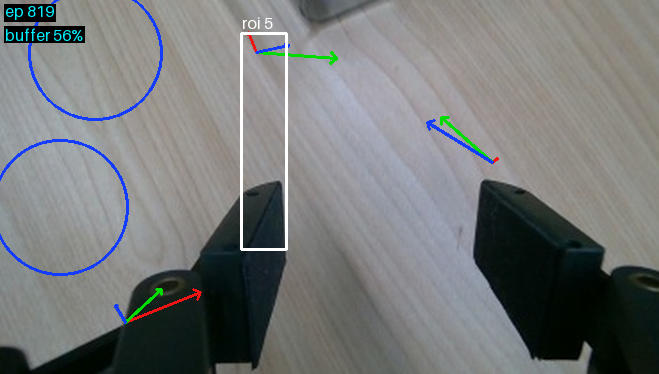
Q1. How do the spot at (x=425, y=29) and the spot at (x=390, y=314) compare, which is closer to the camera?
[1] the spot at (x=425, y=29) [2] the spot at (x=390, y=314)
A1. 2

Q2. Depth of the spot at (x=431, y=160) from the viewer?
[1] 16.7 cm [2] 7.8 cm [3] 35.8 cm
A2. 1

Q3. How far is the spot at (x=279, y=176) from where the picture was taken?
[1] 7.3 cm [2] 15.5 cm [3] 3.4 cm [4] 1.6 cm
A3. 2

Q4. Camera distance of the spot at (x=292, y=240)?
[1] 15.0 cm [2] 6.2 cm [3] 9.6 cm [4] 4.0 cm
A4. 1

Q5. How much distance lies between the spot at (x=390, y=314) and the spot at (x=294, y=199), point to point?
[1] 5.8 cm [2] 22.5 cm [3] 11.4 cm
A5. 1

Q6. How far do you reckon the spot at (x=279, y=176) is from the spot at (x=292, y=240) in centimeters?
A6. 2.6 cm.

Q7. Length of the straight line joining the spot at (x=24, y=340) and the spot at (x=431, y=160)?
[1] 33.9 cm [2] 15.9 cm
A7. 2

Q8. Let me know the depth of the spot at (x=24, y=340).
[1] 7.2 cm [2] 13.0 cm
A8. 2

